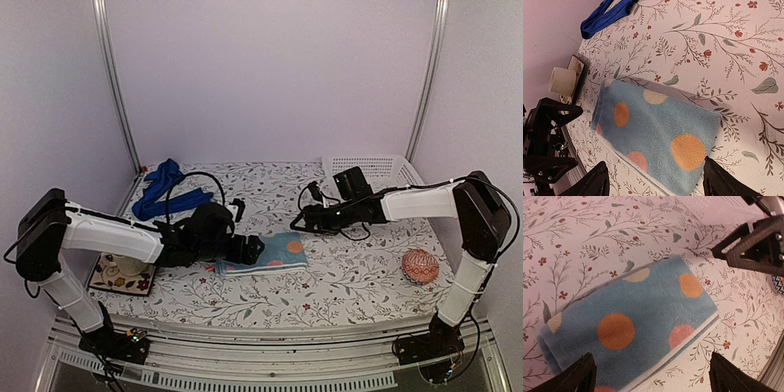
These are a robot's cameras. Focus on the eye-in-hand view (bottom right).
> Can you confirm the jaws are lined up with the towel located at <645, 322> to within 0.6 inches?
1) Yes 2) No
2)
> Question for the scene: gripper goes 5.5 inches ahead in its facing direction — is the towel located at <645, 322> still beyond it?
1) No 2) Yes
1)
